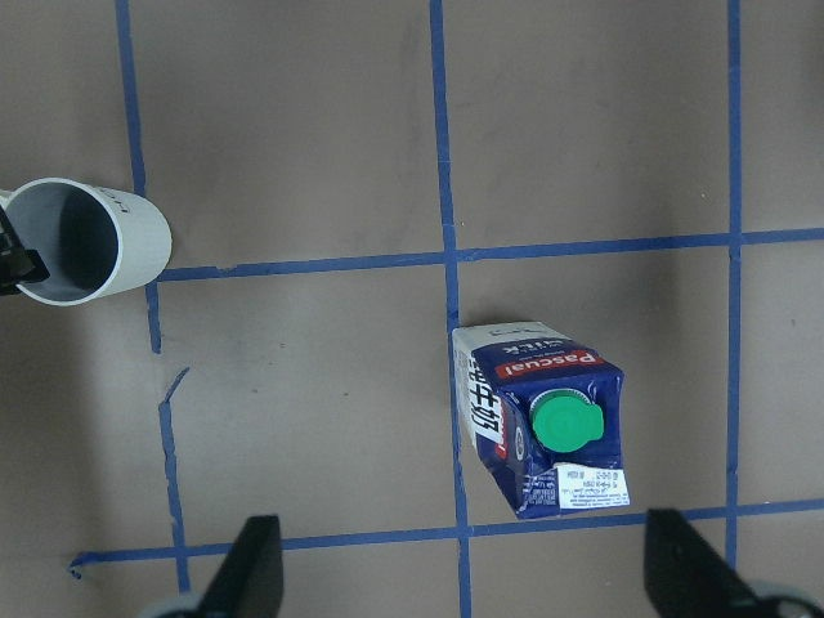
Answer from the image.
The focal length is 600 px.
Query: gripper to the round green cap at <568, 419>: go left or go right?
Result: right
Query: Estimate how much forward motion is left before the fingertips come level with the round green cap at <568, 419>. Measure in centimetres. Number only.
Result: 14.9
